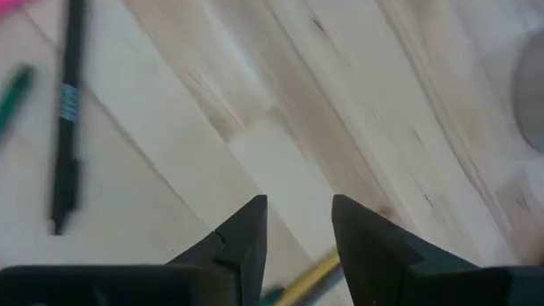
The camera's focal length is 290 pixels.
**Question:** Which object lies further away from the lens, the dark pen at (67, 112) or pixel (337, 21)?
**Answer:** pixel (337, 21)

